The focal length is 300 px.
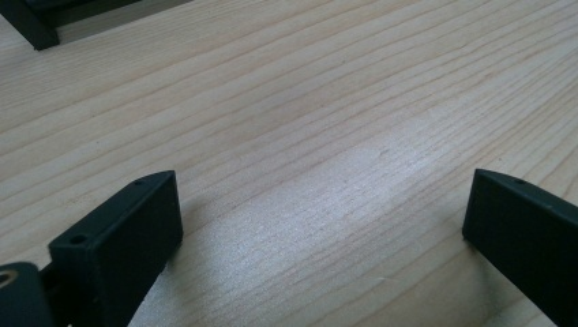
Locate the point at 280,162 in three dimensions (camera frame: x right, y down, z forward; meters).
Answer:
(-0.003, 0.000, 0.098)

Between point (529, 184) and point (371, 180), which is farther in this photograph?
point (371, 180)

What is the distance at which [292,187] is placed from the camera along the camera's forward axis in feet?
0.307

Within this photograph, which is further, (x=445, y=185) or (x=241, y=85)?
(x=241, y=85)

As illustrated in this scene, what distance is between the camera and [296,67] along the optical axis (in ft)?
0.386

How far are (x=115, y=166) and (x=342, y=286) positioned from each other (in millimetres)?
81

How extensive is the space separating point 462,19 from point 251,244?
132 millimetres

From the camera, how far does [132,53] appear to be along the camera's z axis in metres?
0.122

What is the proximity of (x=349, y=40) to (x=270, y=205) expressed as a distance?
0.080m

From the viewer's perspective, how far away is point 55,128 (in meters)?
0.104

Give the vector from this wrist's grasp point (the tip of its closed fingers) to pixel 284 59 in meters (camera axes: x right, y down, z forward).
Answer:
(-0.012, -0.050, 0.006)

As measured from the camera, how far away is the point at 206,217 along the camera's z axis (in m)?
0.089

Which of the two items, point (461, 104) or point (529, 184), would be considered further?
point (461, 104)

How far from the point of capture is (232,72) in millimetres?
117

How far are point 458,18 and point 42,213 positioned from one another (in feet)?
0.576

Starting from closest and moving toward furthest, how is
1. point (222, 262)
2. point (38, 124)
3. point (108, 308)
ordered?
point (108, 308) → point (222, 262) → point (38, 124)

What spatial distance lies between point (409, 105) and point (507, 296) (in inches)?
2.59

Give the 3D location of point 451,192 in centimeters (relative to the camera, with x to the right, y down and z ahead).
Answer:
(5.1, 0.9, 9.3)

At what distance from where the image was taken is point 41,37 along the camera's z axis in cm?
11.8

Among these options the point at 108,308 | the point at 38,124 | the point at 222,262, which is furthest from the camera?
the point at 38,124

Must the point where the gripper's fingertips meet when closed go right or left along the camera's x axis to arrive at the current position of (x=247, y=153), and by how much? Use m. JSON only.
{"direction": "left", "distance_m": 0.024}

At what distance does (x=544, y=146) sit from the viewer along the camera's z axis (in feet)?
0.329

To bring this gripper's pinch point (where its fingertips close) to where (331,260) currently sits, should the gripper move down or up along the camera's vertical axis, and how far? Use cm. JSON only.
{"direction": "down", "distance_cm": 2.0}

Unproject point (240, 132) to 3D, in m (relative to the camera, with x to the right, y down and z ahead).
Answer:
(-0.017, -0.011, 0.103)

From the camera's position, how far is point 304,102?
10.9 centimetres

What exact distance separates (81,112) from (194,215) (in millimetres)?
62

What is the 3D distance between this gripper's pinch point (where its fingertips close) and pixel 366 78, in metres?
0.046
